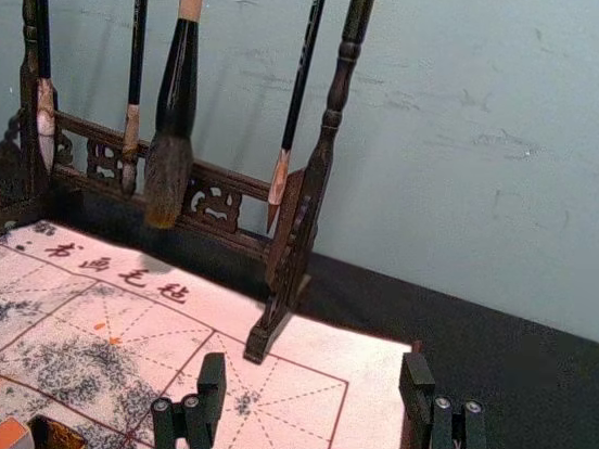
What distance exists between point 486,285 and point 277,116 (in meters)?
0.260

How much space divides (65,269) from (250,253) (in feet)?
0.489

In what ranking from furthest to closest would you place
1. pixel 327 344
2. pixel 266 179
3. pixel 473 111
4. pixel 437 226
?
pixel 266 179 > pixel 437 226 > pixel 473 111 > pixel 327 344

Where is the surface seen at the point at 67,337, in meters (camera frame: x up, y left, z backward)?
(-0.072, 0.147, -0.266)

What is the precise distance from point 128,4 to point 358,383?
40.2cm

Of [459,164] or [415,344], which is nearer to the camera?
[415,344]

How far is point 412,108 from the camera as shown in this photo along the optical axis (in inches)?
14.96

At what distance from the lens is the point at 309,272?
1.324ft

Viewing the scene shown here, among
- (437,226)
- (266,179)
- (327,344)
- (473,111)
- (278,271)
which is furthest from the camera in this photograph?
(266,179)

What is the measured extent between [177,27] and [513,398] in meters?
0.338

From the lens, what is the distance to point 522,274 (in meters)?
0.401

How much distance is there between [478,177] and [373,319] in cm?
15.9

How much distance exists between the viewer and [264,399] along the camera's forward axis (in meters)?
0.258

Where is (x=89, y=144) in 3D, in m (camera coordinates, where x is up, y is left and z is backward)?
(0.063, 0.167, -0.336)

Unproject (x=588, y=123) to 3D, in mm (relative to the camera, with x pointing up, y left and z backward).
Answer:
(82, -235, -349)

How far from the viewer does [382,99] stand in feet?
1.261

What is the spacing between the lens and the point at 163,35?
0.418 metres

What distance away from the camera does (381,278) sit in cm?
42.2

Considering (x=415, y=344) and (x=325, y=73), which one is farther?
(x=325, y=73)

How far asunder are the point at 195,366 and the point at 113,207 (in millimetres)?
229

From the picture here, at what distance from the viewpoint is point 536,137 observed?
36.2cm

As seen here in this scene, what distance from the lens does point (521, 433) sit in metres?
0.277

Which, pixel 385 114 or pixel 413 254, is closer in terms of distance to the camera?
pixel 385 114
